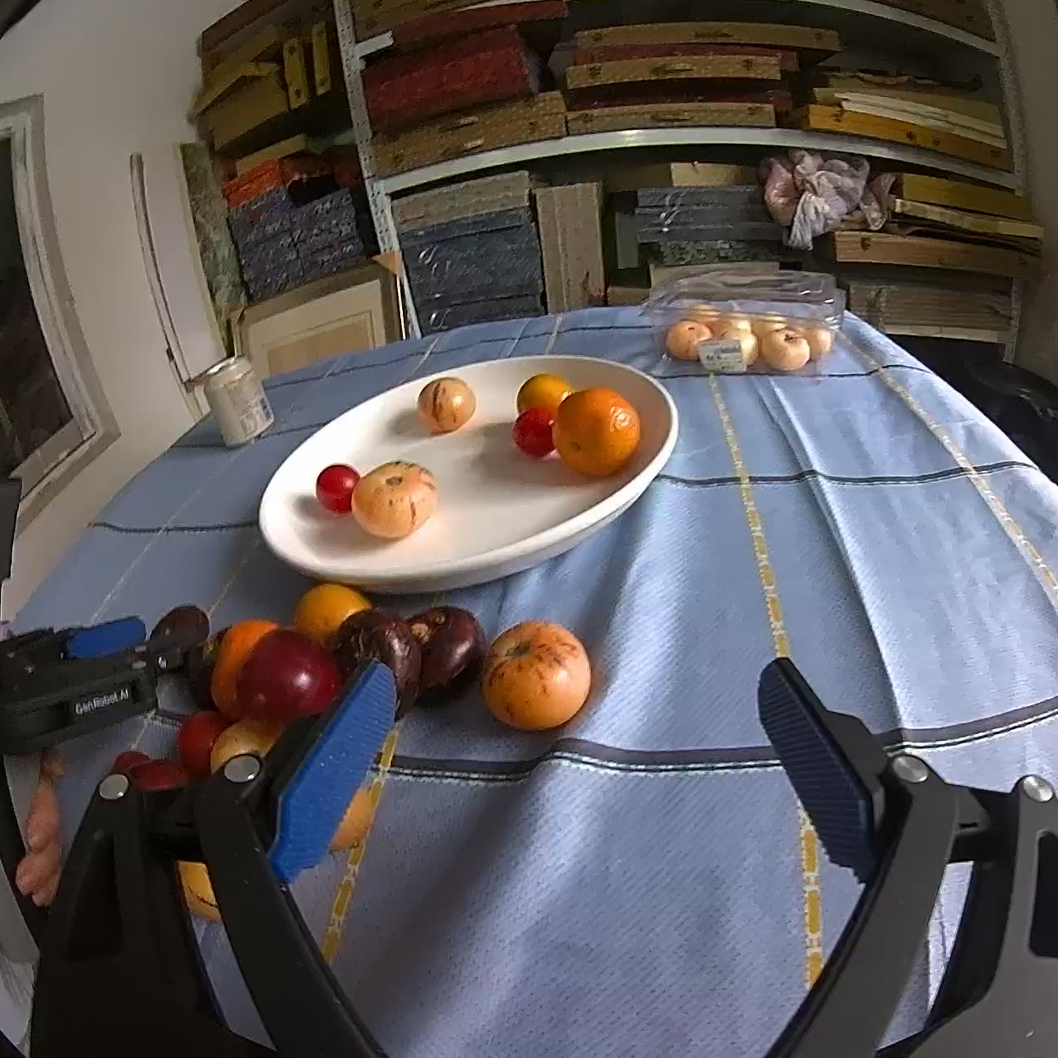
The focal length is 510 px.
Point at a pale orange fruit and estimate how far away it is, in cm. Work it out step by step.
Pixel: (536, 674)
Endpoints: (481, 676), (591, 676)
Span in the image = 591 - 481 = 110 px
Actual span ~ 3.7 cm
Depth = focal length * actual span / span in the image = 510 * 3.7 / 110 = 17.2 cm
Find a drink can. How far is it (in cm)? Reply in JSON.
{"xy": [236, 400], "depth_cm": 43.3}
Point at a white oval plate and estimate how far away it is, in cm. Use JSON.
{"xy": [452, 565], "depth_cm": 19.5}
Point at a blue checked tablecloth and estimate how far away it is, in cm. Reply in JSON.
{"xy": [871, 565], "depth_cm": 20.9}
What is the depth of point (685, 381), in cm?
40.1
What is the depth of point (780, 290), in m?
0.383
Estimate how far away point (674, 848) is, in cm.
13.2
